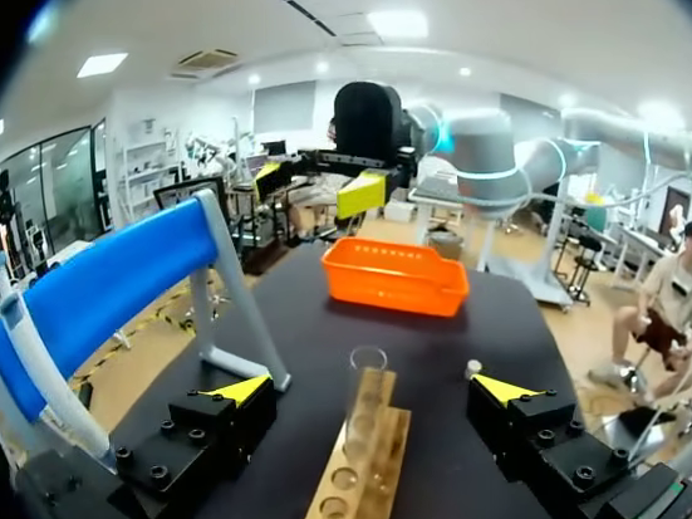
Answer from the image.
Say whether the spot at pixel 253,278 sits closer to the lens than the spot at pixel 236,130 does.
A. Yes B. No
A
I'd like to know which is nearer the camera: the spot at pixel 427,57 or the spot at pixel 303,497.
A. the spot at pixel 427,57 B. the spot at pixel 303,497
B
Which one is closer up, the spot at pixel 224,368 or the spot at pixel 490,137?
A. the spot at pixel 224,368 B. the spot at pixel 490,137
B
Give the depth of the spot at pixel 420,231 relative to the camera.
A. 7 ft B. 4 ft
A
